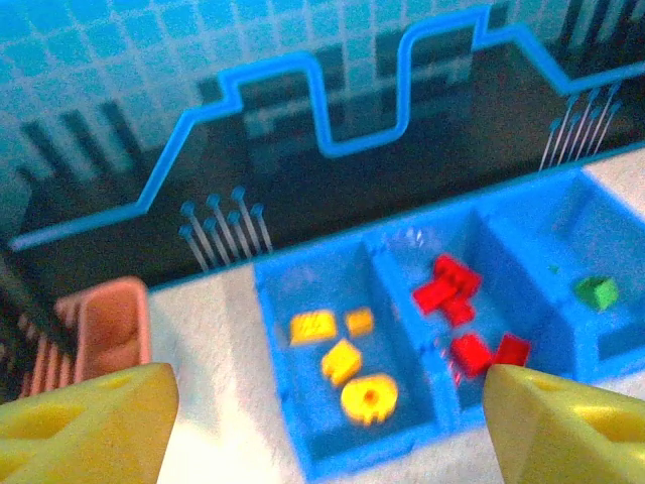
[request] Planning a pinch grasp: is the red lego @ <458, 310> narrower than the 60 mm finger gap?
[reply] yes
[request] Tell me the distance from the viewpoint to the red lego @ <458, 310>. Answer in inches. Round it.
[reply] 20 in.
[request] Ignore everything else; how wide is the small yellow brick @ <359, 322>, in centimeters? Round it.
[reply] Probably around 4 cm.
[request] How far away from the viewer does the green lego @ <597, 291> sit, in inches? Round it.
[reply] It's about 19 in away.
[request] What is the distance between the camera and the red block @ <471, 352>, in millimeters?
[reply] It's roughly 460 mm from the lens.
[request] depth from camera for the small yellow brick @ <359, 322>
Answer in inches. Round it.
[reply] 20 in, roughly.
